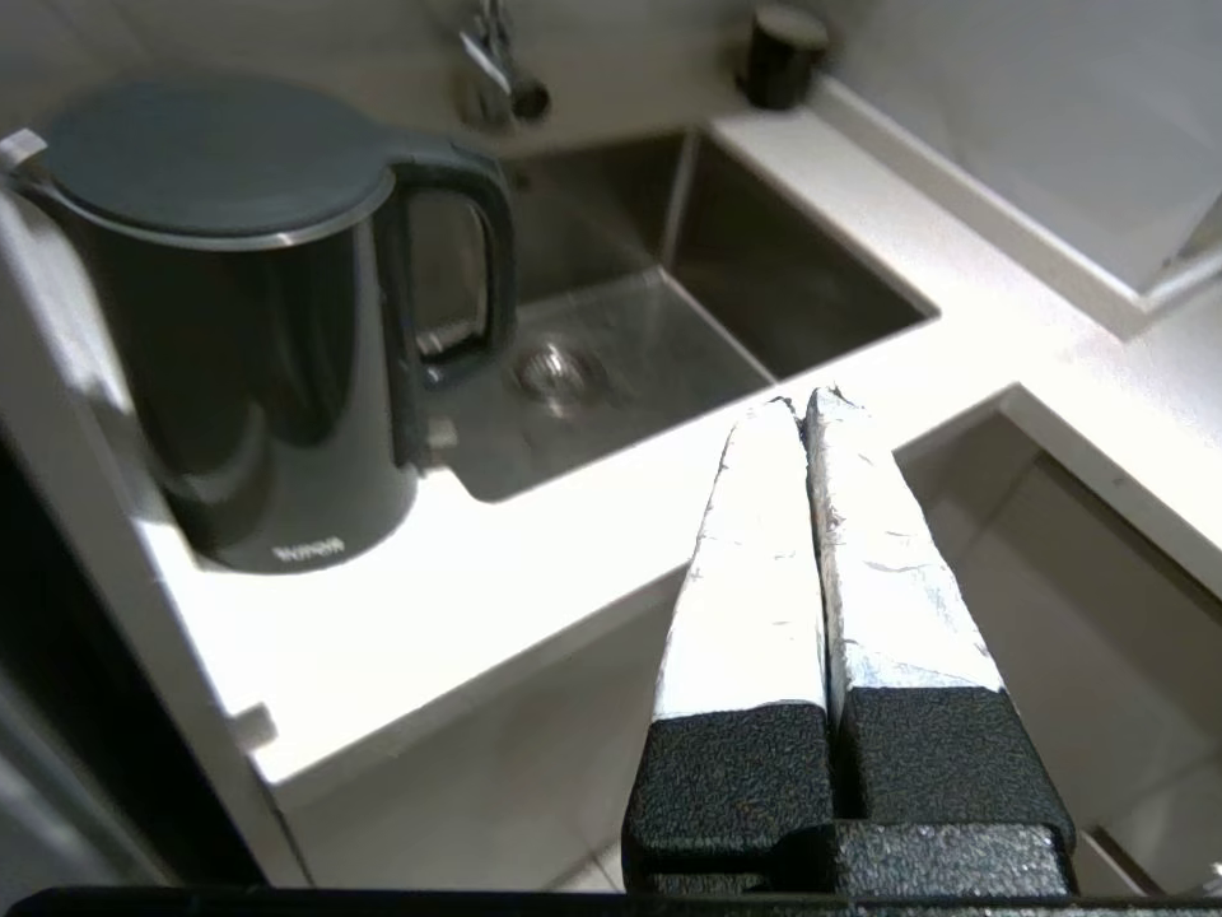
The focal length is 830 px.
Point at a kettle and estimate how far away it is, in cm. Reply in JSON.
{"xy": [223, 189], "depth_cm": 32.8}
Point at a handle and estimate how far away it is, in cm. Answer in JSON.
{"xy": [433, 163], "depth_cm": 38.7}
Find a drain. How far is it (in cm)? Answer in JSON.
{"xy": [556, 373], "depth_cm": 96.3}
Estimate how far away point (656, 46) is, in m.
0.99
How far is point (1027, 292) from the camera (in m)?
0.89
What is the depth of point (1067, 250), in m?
0.89
